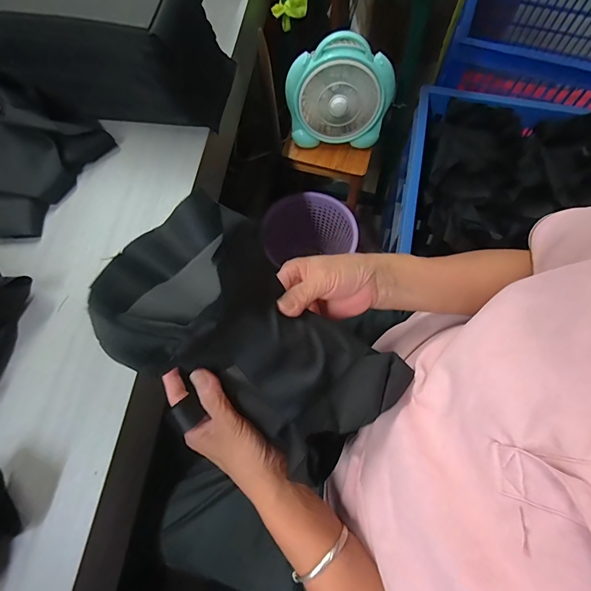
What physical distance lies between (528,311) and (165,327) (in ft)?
0.91

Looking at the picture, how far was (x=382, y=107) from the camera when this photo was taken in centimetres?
84.3

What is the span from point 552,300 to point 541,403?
7.3 centimetres

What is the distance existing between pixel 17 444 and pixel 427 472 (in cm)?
44.2

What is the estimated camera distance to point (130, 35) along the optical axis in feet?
1.42

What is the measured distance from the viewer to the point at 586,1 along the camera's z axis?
4.234 feet

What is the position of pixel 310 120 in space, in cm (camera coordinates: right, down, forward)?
(3.8, -44.4, 92.1)

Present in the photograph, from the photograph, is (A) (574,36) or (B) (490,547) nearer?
(B) (490,547)

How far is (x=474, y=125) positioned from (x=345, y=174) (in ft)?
1.05

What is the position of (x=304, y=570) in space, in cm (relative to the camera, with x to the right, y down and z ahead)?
(0.8, 24.4, 32.2)

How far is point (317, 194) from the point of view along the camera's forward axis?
1045 millimetres

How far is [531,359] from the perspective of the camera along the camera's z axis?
0.23 m

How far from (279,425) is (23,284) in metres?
0.35

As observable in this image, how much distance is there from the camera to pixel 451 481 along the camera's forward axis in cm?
24.6

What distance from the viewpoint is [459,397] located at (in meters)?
0.27

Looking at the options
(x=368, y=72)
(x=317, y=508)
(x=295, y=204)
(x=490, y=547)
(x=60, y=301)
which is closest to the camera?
(x=490, y=547)

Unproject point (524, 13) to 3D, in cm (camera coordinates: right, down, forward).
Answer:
(83.3, -102.6, 131.7)

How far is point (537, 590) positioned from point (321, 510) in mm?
195

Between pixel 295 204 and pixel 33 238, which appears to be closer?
pixel 33 238

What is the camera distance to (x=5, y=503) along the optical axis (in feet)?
1.21

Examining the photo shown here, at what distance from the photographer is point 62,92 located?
535 mm

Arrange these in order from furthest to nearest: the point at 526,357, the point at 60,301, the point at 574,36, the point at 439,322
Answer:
the point at 574,36
the point at 60,301
the point at 439,322
the point at 526,357

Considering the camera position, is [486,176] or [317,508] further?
[486,176]
